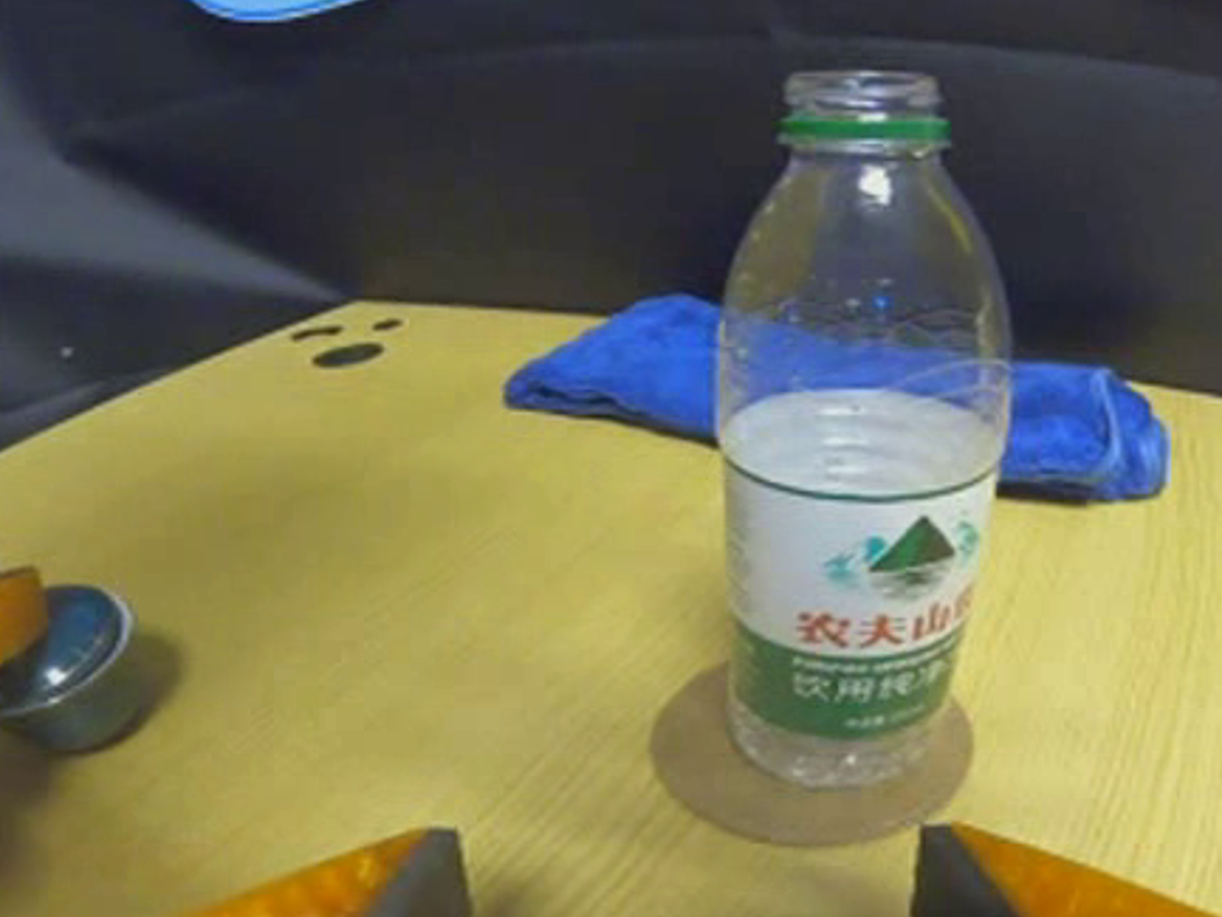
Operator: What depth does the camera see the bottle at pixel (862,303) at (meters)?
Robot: 0.167 m
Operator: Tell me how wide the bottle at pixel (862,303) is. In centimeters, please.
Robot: 6.1 cm
